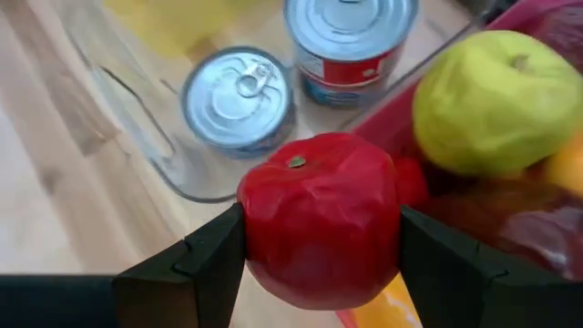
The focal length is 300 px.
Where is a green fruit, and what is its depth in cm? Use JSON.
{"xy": [497, 100], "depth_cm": 13.2}
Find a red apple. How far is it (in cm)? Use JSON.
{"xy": [318, 214], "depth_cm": 8.6}
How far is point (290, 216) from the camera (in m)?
0.087
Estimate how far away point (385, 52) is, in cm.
18.0
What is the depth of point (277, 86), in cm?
22.8
